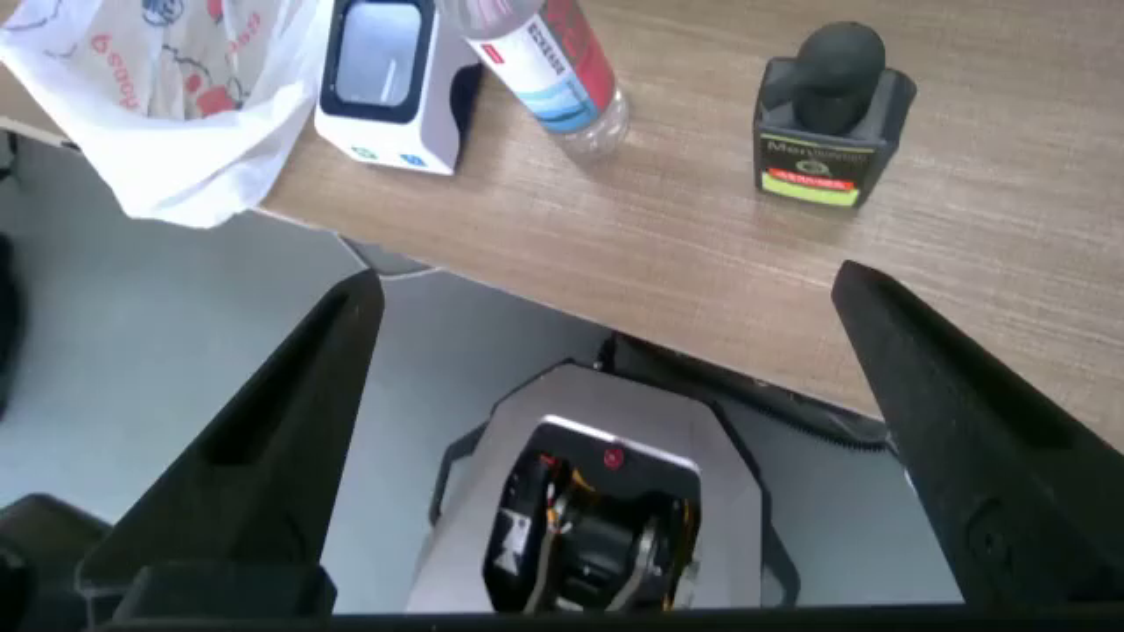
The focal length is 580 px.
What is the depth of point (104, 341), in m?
1.520
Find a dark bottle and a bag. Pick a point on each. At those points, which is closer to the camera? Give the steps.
Dark bottle: at (836, 99), depth ~ 22.7 cm
Bag: at (172, 81), depth ~ 52.5 cm
Comparison: 22.7 < 52.5
Closer to the camera: dark bottle
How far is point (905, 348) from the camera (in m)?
0.098
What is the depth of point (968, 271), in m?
0.315
